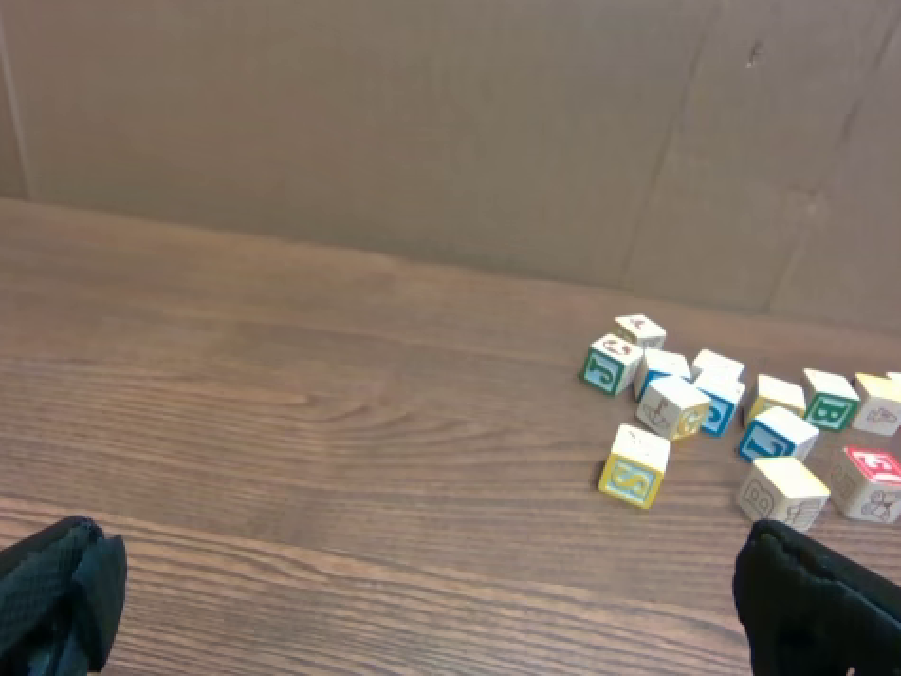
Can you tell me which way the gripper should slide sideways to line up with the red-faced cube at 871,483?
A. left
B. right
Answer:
B. right
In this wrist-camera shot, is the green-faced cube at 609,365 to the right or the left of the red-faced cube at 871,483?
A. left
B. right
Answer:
A. left
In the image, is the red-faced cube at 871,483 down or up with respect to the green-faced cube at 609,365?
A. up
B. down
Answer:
B. down
